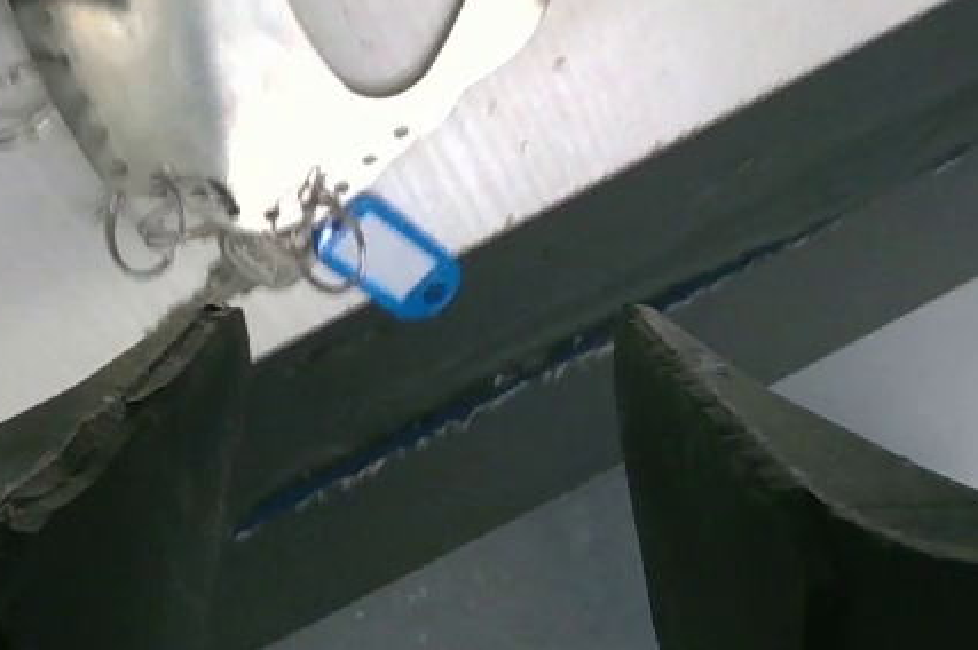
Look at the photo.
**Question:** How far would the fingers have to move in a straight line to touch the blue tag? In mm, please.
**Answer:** 109

